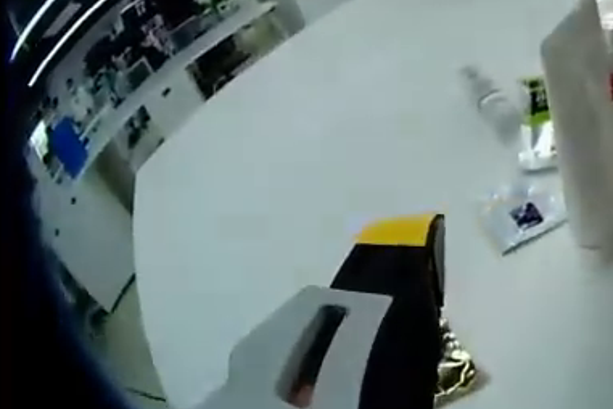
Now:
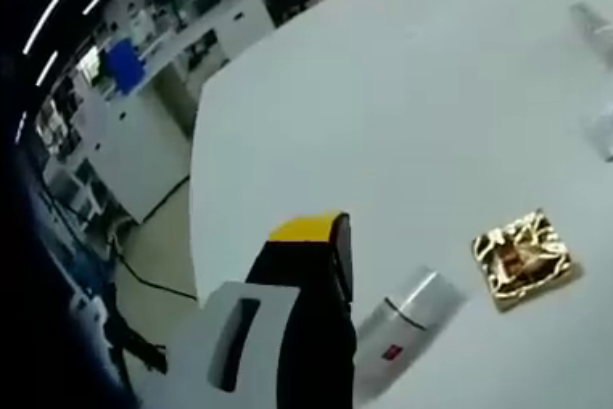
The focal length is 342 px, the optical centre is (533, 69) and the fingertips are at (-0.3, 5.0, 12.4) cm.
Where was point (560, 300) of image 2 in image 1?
[471, 407]
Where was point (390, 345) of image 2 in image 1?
out of view
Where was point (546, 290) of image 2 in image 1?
[454, 399]
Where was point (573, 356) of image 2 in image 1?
out of view
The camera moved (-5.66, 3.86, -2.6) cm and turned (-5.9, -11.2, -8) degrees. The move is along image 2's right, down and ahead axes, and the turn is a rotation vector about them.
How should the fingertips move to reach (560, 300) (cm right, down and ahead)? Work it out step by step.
Match in image 1: (471, 407)
Lens distortion: too large to triangulate
Estimated depth ≈ 18.7 cm
Right of the camera ≈ 1.8 cm
Down from the camera ≈ 15.1 cm
From the fingertips = (right, down, depth) - fingertips = (1.8, 15.1, 18.7) - (-0.3, 5.0, 12.4) = (2.1, 10.1, 6.3) cm
Between the fingers? no
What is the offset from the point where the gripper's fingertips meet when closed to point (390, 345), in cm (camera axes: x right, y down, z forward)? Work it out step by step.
Match in image 1: out of view, so can't triangulate
Estimated depth ≈ 15.2 cm
Right of the camera ≈ -9.3 cm
Down from the camera ≈ 17.8 cm
From the fingertips = (right, down, depth) - fingertips = (-9.3, 17.8, 15.2) - (-0.3, 5.0, 12.4) = (-9.0, 12.8, 2.8) cm
Between the fingers? no
